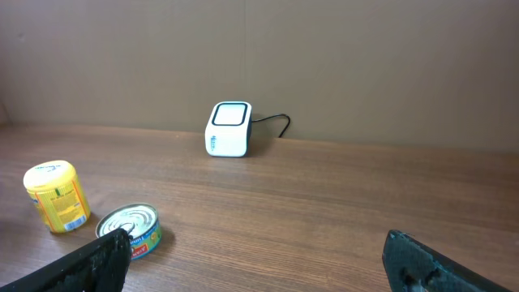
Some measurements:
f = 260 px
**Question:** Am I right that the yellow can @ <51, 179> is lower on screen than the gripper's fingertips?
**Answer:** no

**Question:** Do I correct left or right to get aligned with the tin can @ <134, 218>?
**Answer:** left

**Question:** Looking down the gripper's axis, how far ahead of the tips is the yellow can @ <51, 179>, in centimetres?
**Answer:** 21.4 centimetres

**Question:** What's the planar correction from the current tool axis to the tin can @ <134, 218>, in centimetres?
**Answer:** 16.1 centimetres left / 15.7 centimetres down

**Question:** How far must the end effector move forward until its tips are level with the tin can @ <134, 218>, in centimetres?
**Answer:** 19.7 centimetres

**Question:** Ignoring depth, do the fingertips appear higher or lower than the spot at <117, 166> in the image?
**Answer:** lower

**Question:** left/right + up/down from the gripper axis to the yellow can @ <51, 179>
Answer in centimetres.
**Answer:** 26.7 centimetres left / 10.9 centimetres down

